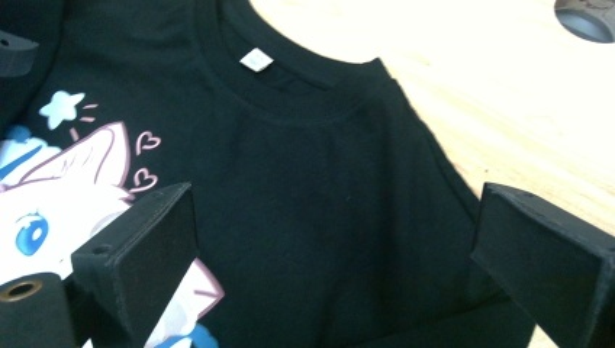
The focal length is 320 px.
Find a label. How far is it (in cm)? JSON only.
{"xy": [257, 60], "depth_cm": 20.4}
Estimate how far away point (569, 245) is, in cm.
6.2
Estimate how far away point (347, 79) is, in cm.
19.5
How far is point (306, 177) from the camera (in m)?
0.173
